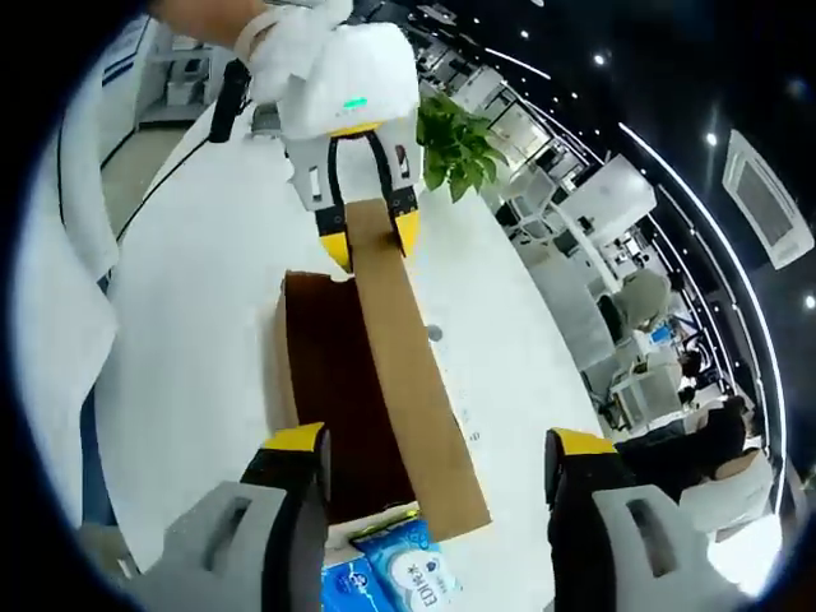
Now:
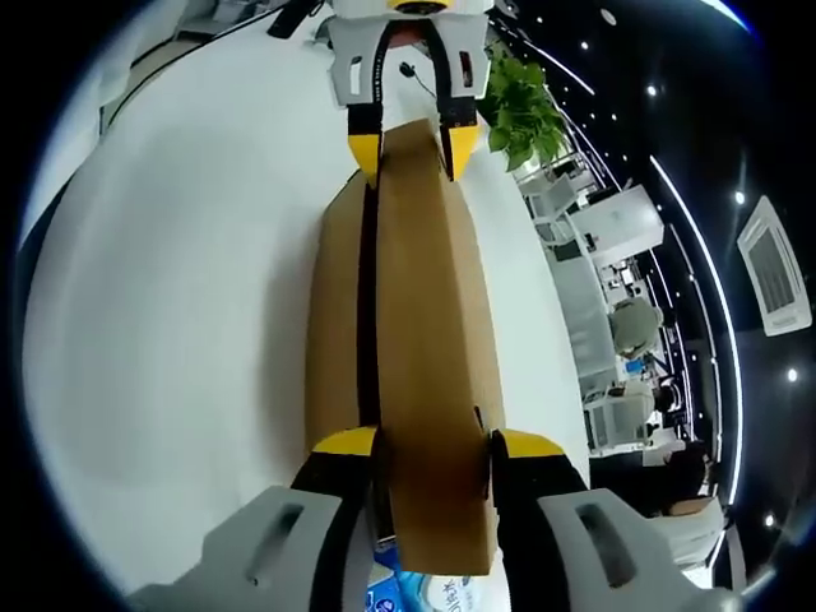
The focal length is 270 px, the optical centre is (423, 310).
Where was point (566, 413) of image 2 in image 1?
[569, 410]
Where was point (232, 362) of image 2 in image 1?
[244, 423]
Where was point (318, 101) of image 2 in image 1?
[266, 202]
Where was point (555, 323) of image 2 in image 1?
[543, 326]
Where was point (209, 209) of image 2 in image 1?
[207, 326]
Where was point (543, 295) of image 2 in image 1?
[525, 303]
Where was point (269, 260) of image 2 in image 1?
[255, 352]
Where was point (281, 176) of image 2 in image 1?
[250, 286]
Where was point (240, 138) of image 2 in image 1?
[213, 262]
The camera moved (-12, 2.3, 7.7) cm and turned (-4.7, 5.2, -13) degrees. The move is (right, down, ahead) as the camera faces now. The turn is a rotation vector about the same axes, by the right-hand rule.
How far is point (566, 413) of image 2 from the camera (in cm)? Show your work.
In image 1: (569, 410)
Lens distortion: too large to triangulate
Depth by eye ≈ 68.2 cm
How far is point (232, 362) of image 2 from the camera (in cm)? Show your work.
In image 1: (244, 423)
Lens distortion: too large to triangulate
Depth by eye ≈ 16.7 cm
